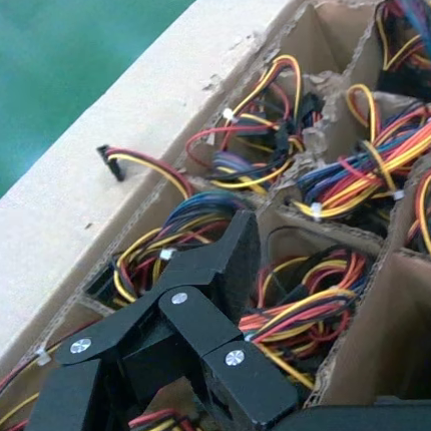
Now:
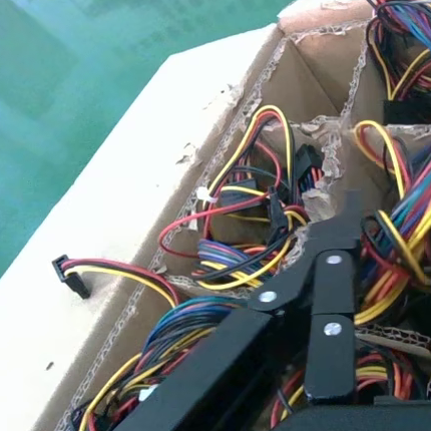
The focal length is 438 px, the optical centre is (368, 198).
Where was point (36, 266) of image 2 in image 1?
[71, 153]
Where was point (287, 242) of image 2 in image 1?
[286, 162]
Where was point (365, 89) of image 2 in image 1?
[366, 56]
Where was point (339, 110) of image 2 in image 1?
[342, 70]
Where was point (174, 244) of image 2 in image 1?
[195, 152]
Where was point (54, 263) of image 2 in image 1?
[98, 149]
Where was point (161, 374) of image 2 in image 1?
[178, 243]
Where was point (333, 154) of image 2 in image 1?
[332, 103]
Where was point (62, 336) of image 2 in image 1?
[98, 207]
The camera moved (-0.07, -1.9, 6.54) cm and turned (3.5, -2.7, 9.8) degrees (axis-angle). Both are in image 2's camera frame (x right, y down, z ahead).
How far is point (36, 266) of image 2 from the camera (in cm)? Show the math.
Same point in image 1: (71, 153)
Lens distortion: too large to triangulate
Depth by eye ≈ 27.0 cm
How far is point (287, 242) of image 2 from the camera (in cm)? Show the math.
Same point in image 1: (286, 162)
Lens distortion: small
Without the rotation = (286, 162) rotated by (-3.5, 2.7, -9.8) degrees = (305, 201)
Parallax in y = 201 − 242 = -41 px
Pixels from centre = 201 − 198 = 3 px
Depth = (focal length × move down − pixels from centre × move ahead) / parallax = (438 × (-1.9) − 3 × 6.54) / (-41) = (-832.2 − 19.62) / (-41) = -851.82 / (-41) = 20.8 cm
